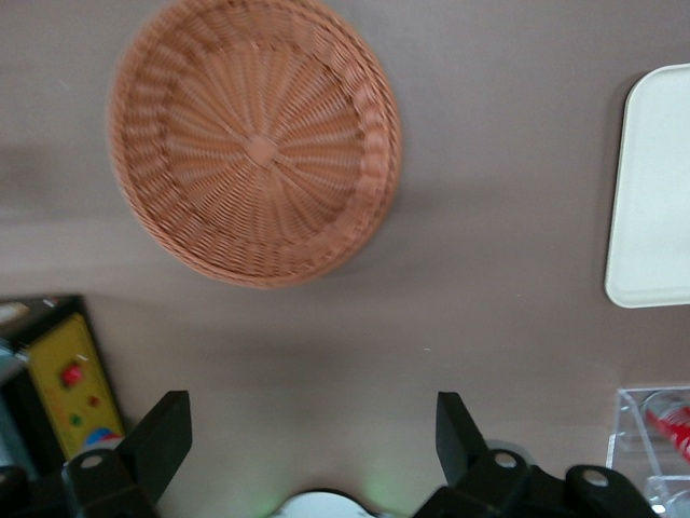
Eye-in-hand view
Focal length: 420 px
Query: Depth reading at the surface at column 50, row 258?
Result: 0.534 metres
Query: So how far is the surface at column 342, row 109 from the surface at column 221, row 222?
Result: 0.189 metres
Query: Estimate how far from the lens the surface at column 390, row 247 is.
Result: 0.503 metres
